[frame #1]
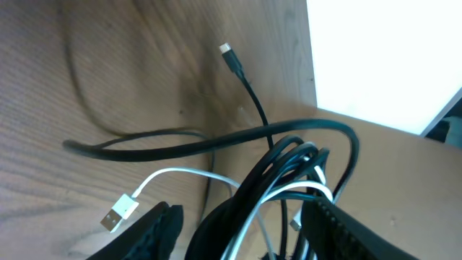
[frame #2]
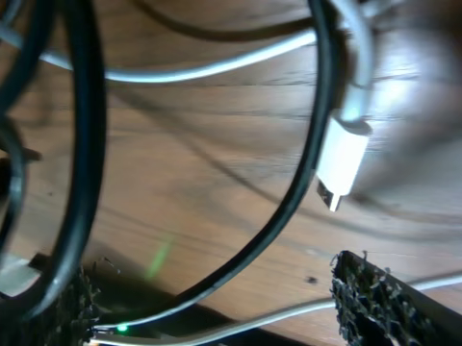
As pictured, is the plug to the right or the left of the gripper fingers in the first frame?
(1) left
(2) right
1
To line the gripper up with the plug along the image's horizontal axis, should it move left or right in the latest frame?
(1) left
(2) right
2
